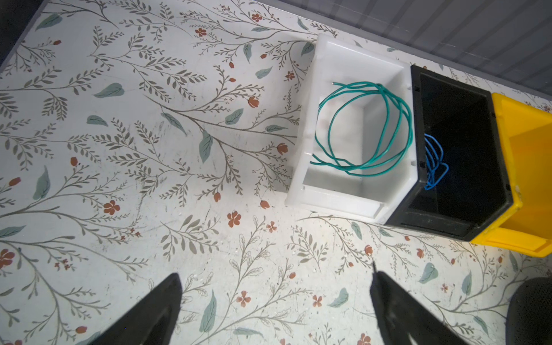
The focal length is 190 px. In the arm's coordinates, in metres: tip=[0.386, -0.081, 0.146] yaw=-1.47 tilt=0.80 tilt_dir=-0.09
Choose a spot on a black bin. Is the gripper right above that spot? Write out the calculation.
Black bin: pixel (433, 226)
Where the gripper would land: (252, 260)
Gap right in the picture ≈ 0.216 m
Gap up in the picture ≈ 0.032 m
Picture right, in the arm's axes = (cos(yaw), sin(yaw)) = (cos(-1.47), sin(-1.47)) = (0.101, -0.995)
Picture up, in the arm's axes = (-sin(yaw), cos(yaw)) = (0.995, 0.101)
Move = gap right × picture right + gap up × picture up = 0.216 × (0.101, -0.995) + 0.032 × (0.995, 0.101) = (0.054, -0.212) m
Goal = tip + move = (0.386, -0.081) + (0.054, -0.212) = (0.440, -0.293) m
Distance to move = √(0.054² + (-0.212)²) = 0.219 m
Lined up (within 0.02 m)? 0.219 ≥ 0.02, so no
